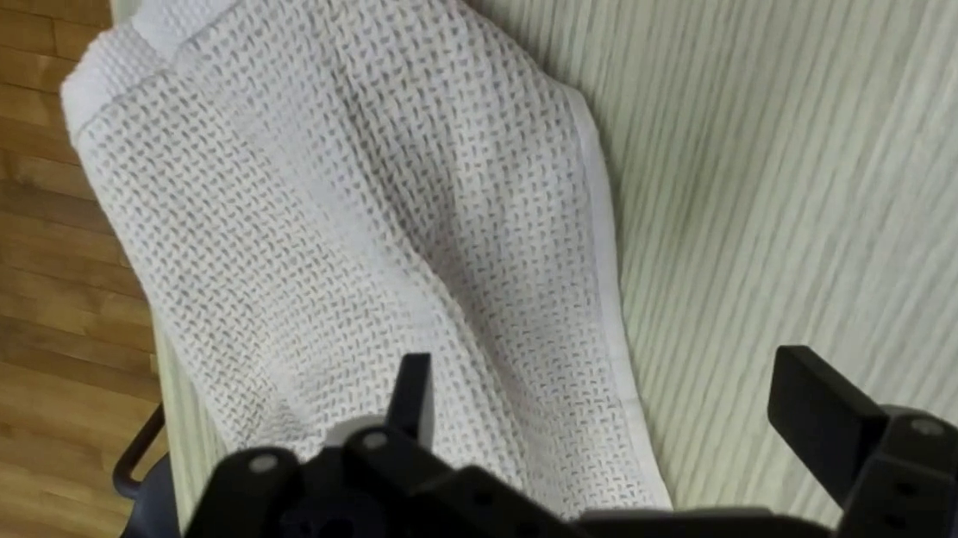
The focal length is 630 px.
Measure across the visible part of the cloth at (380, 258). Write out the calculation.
Physical size ≈ 17.2 cm
Edges: (150, 302), (611, 214)
Apparent size = √((611 − 150)² + (302 − 214)²) = 469 px
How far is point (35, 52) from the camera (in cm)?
102.6
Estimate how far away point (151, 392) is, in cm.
128.9
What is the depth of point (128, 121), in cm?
20.9
